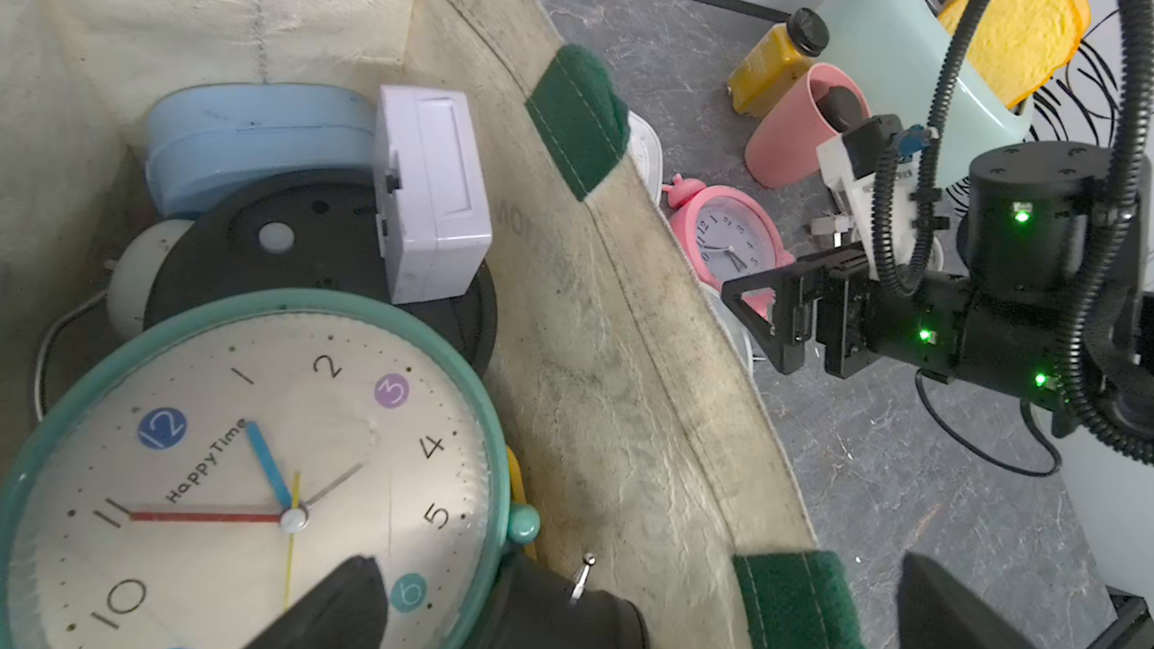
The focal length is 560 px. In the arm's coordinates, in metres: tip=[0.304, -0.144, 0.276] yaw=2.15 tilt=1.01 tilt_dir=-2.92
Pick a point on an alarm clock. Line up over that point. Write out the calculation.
Alarm clock: at (284, 436)
Going straight down, the gripper lands at: (482, 563)
Gap right in the picture ≈ -0.062 m
Gap up in the picture ≈ 0.032 m
Picture right, in the arm's axes = (cos(yaw), sin(yaw)) = (cos(2.15), sin(2.15)) = (-0.547, 0.837)
Picture up, in the arm's axes = (-sin(yaw), cos(yaw)) = (-0.837, -0.547)
Move = gap right × picture right + gap up × picture up = -0.062 × (-0.547, 0.837) + 0.032 × (-0.837, -0.547) = (0.007, -0.069) m
New position = tip + move = (0.304, -0.144) + (0.007, -0.069) = (0.311, -0.213) m
Length of the move = √(0.007² + (-0.069)²) = 0.069 m
Lined up before the move (within 0.02 m)? 0.069 ≥ 0.02, so no
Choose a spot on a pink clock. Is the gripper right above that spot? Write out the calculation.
Pink clock: at (726, 232)
Going straight down, the gripper lands at: (482, 563)
Gap right in the picture ≈ 0.217 m
Gap up in the picture ≈ 0.232 m
Picture right, in the arm's axes = (cos(yaw), sin(yaw)) = (cos(2.15), sin(2.15)) = (-0.547, 0.837)
Picture up, in the arm's axes = (-sin(yaw), cos(yaw)) = (-0.837, -0.547)
Move = gap right × picture right + gap up × picture up = 0.217 × (-0.547, 0.837) + 0.232 × (-0.837, -0.547) = (-0.313, 0.055) m
New position = tip + move = (0.304, -0.144) + (-0.313, 0.055) = (-0.009, -0.089) m
Length of the move = √((-0.313)² + 0.055²) = 0.318 m
Lined up (within 0.02 m)? 0.318 ≥ 0.02, so no
